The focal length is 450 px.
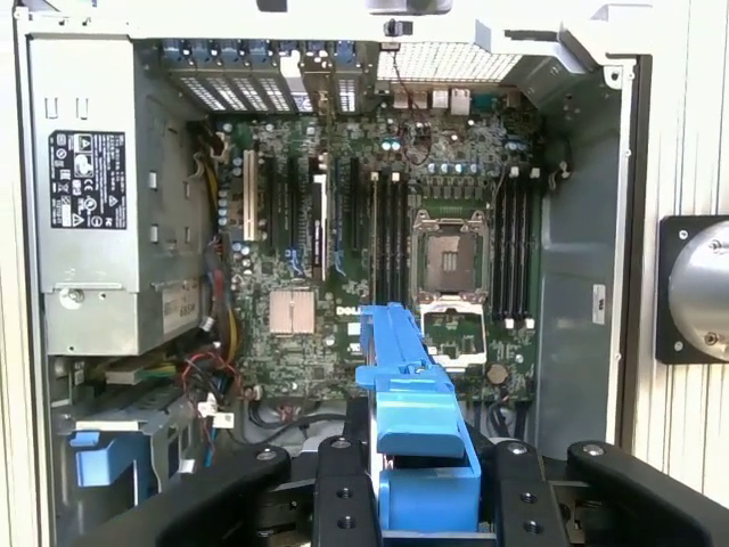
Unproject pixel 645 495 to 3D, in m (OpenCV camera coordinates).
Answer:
(0.061, 0.046, 0.096)

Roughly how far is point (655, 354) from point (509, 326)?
0.612ft

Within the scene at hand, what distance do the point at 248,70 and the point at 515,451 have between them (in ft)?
1.068

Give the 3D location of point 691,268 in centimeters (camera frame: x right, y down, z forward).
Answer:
(34.0, -1.2, 46.3)

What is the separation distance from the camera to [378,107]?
0.441 metres

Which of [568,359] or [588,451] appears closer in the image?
[588,451]

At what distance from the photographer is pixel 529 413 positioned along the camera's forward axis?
1.547ft

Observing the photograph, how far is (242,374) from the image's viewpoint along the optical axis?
0.458 meters

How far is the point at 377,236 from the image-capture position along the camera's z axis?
1.481ft

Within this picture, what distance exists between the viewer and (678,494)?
9.5 centimetres

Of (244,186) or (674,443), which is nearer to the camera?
(244,186)

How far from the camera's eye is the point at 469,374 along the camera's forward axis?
463mm

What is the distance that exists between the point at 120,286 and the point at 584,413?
36.0cm

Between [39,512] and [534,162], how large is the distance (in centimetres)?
50.5

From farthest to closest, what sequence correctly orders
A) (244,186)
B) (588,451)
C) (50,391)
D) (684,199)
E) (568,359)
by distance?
(684,199), (244,186), (568,359), (50,391), (588,451)

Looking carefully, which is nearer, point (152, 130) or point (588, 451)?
point (588, 451)

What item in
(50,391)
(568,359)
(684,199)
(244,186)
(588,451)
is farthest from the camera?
(684,199)

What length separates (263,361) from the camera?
0.464 m

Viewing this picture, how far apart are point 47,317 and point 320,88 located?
266 mm

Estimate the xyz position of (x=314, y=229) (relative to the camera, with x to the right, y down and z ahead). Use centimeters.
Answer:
(-4.1, -4.2, 38.1)

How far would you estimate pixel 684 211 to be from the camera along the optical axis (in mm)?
489

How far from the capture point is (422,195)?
0.450m

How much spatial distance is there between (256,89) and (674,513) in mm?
382
